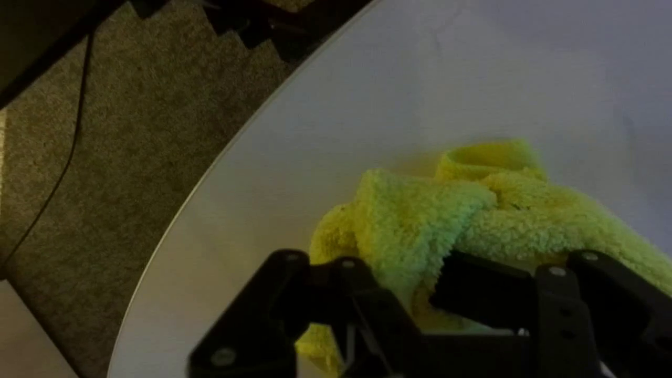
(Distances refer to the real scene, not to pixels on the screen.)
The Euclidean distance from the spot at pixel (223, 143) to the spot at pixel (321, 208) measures 92.7 cm.
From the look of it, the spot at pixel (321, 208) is 23.6 cm from the camera.
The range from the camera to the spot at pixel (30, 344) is 145.2 cm.
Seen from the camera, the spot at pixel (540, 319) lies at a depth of 8.8 cm.
